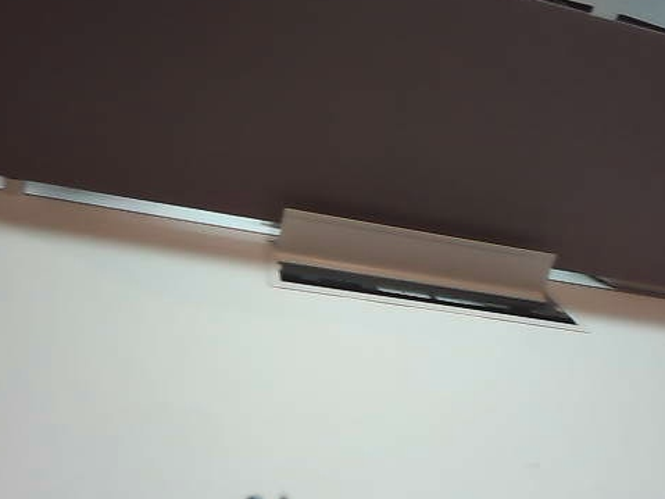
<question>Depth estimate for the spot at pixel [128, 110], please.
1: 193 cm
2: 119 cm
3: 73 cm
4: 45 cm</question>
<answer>3</answer>
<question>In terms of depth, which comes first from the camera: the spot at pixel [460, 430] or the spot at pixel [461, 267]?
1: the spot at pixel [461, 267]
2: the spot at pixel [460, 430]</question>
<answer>2</answer>
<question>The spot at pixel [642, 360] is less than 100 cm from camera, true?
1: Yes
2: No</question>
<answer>1</answer>
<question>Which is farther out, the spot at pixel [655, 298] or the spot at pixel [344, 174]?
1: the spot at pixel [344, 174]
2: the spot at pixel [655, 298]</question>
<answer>2</answer>
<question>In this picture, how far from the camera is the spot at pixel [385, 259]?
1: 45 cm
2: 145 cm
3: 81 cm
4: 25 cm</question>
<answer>3</answer>
